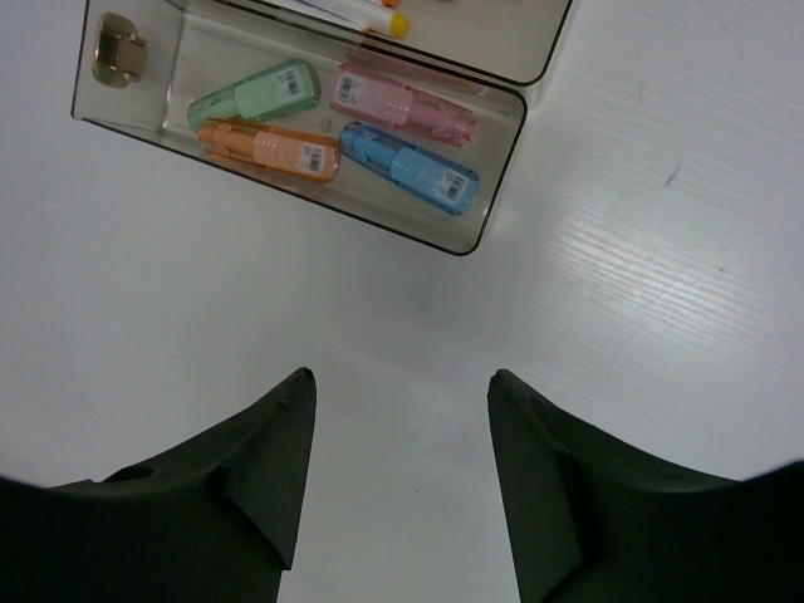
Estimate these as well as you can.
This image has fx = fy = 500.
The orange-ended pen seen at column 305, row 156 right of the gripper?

no

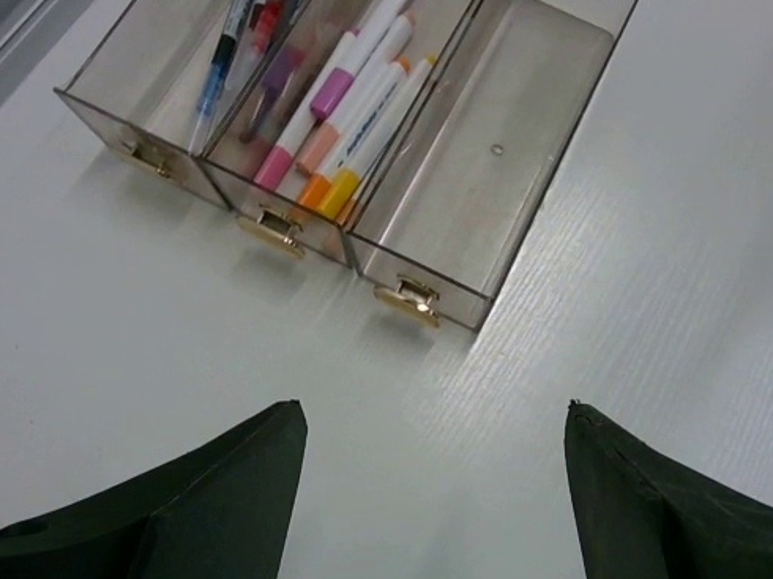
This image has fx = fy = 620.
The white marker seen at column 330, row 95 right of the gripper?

no

